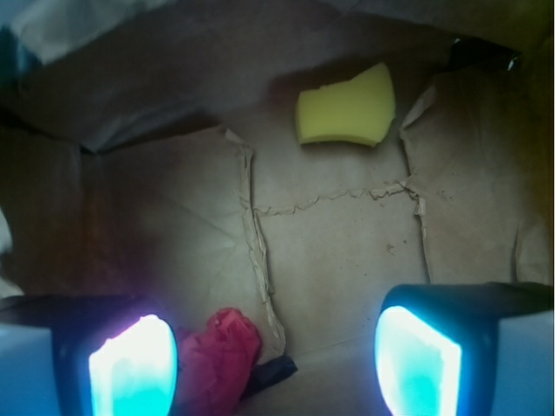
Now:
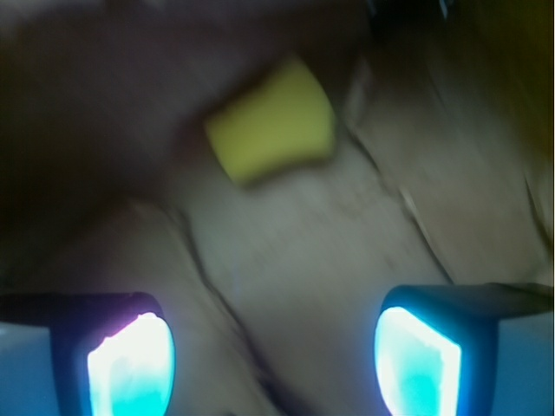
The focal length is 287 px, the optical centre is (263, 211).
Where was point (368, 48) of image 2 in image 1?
[442, 77]
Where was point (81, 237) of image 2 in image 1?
[172, 137]
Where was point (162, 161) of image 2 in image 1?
[251, 104]
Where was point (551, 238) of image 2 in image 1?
[516, 276]
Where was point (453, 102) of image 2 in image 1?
[489, 145]
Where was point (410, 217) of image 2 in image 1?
[417, 218]
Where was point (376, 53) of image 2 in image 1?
[446, 83]
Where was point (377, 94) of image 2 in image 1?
[433, 116]
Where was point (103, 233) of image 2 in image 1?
[190, 140]
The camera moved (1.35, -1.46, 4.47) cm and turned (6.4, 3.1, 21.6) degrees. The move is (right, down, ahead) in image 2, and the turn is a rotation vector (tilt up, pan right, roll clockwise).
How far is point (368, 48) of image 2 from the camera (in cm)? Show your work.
Match in image 1: (442, 77)
Lens distortion: too large to triangulate
Depth by eye ≈ 15.3 cm
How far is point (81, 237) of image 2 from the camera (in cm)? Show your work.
Match in image 1: (172, 137)
Lens distortion: too large to triangulate
Depth by eye ≈ 14.4 cm
